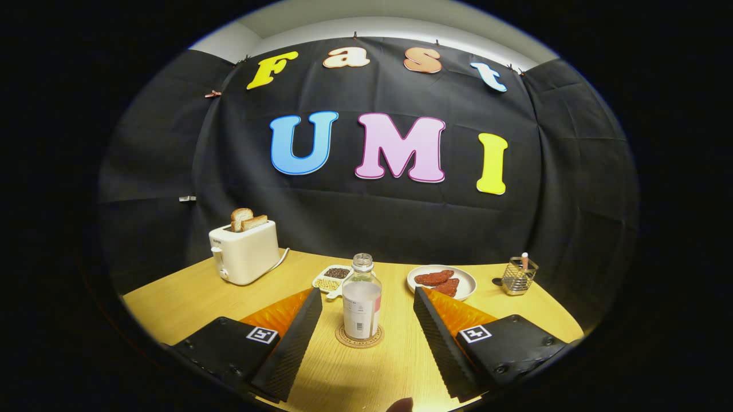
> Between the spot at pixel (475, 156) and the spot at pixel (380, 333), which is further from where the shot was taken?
I'd go with the spot at pixel (475, 156).
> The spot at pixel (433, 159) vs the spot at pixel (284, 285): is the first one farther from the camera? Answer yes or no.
yes
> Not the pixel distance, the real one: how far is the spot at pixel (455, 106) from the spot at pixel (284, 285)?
Estimated: 38.4 inches.
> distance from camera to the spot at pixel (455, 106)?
Roughly 24.5 inches from the viewpoint.
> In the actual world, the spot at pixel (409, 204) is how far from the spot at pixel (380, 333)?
Just about 21.3 inches.
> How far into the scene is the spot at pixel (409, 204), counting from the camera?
Roughly 27.8 inches.
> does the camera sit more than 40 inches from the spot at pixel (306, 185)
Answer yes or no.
no
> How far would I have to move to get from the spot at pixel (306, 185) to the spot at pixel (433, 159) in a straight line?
Straight line: 20.5 inches.
